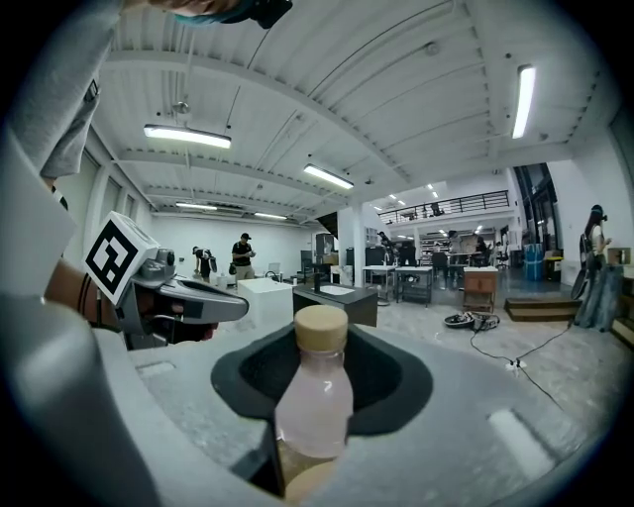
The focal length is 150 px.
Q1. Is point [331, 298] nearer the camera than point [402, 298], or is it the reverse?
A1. point [331, 298]

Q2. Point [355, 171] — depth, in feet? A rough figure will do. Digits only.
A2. 10

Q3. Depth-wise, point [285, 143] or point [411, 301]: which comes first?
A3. point [285, 143]

